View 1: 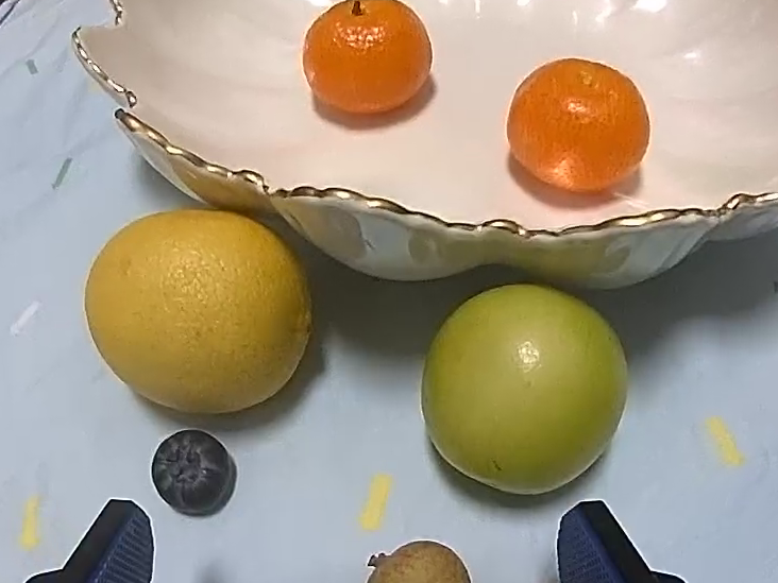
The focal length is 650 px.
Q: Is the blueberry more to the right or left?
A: left
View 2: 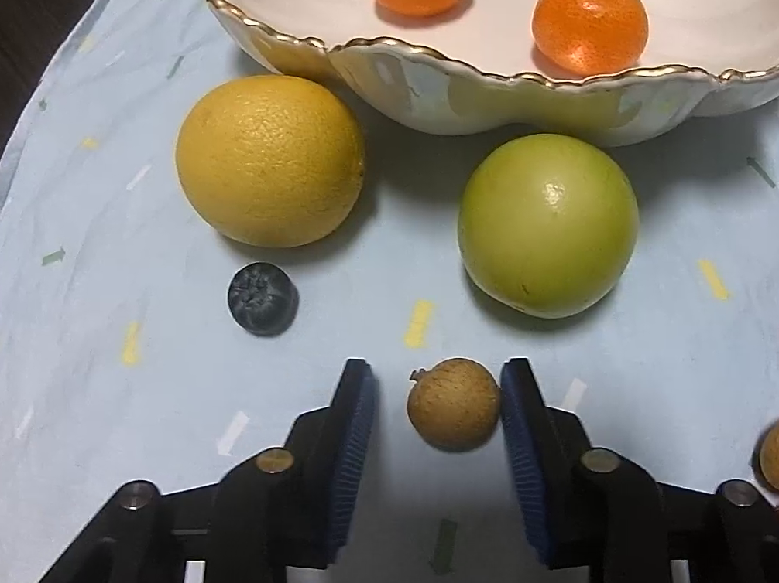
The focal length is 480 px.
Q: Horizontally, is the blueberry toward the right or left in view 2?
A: left
